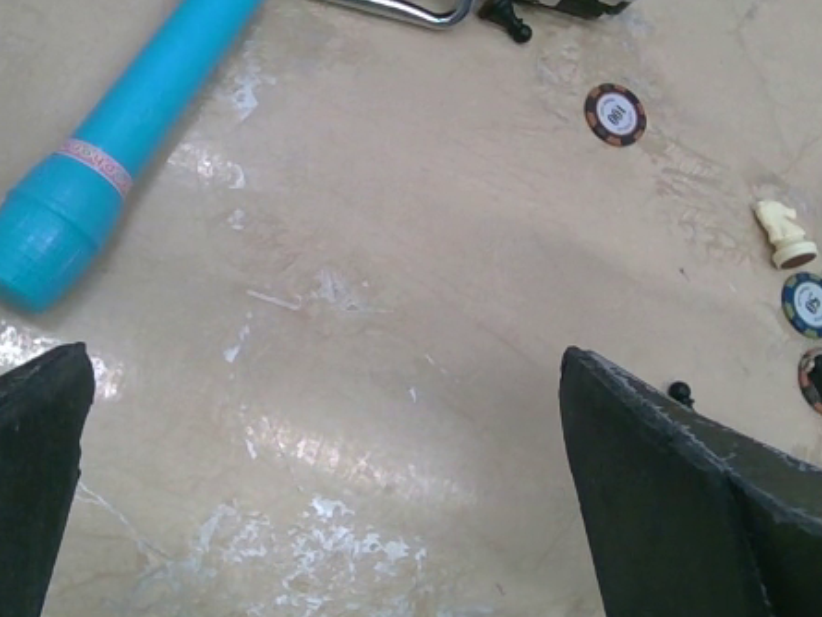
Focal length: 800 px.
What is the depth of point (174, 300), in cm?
36.9
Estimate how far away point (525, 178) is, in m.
0.44
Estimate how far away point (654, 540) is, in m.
0.10
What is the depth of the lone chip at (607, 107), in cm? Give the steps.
Real size ≈ 4.0 cm
Edge pixels: (590, 90), (638, 139)
Size in pixels = √((638 - 590)² + (139 - 90)²) = 69 px
Distance from the camera = focal length × real size / size in pixels = 800 × 4.0 / 69 = 46.4 cm
